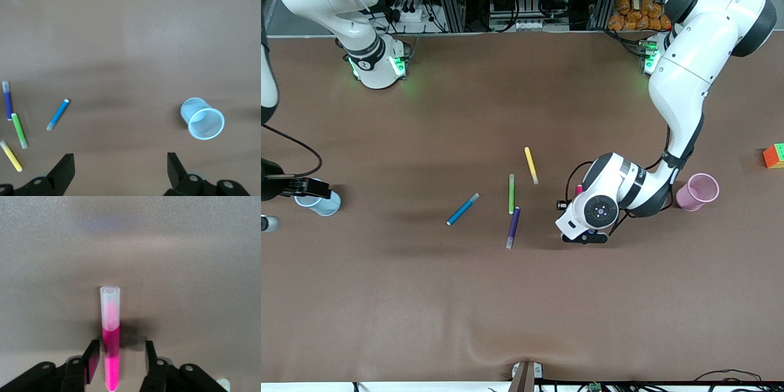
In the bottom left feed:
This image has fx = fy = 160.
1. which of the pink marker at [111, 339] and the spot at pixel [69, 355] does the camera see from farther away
spot at pixel [69, 355]
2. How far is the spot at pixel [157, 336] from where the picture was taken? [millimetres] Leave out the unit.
159
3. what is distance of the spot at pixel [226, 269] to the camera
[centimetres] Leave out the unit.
12.5
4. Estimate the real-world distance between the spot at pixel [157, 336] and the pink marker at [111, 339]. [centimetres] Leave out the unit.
4.7
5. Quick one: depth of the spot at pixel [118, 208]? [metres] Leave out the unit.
0.101
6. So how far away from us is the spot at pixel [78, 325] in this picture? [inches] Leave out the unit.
5.9
